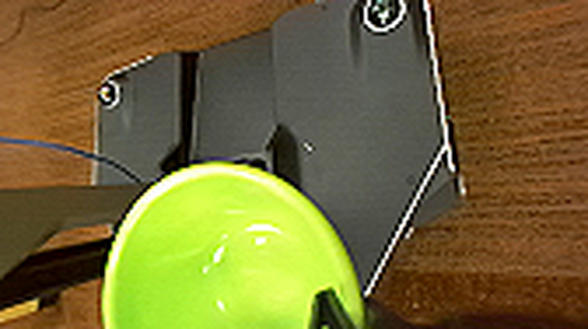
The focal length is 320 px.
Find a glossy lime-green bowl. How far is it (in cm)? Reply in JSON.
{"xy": [232, 257], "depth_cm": 15.7}
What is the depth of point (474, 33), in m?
0.558
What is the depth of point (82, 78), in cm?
106.3
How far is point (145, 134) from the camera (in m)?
0.596
